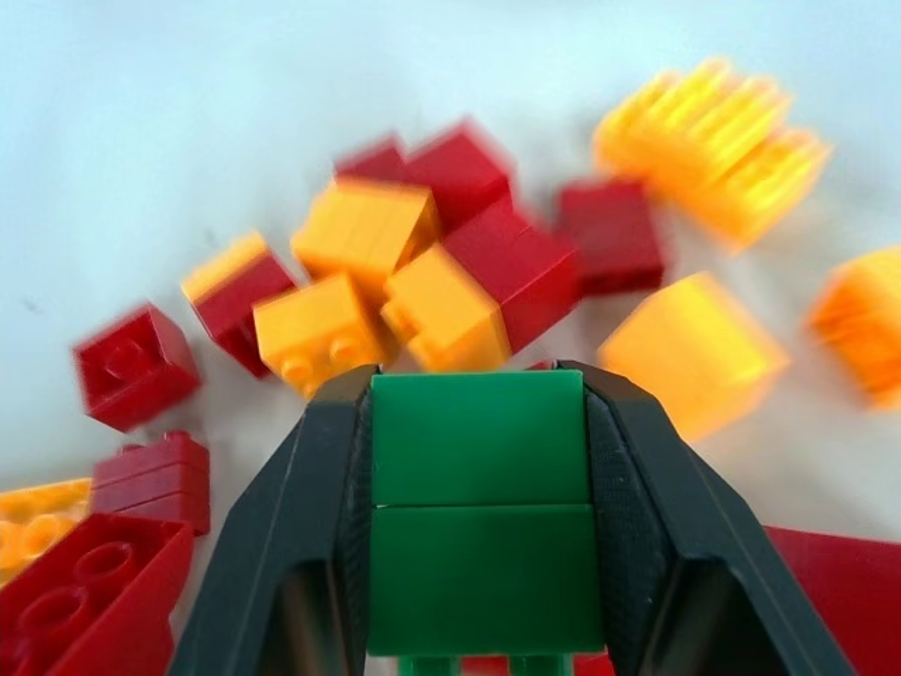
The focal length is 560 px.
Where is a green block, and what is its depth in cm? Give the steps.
Position in the image: (468, 437)
Edge pixels: (374, 439), (585, 437)
Apparent size = √((585 - 374)² + (439 - 437)²) = 211 px
Actual size ≈ 3.1 cm
Distance = focal length × actual size / apparent size = 560 × 3.1 / 211 = 8.2 cm
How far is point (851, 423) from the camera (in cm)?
13.5
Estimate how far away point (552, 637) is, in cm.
7.3
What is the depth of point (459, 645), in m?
0.074
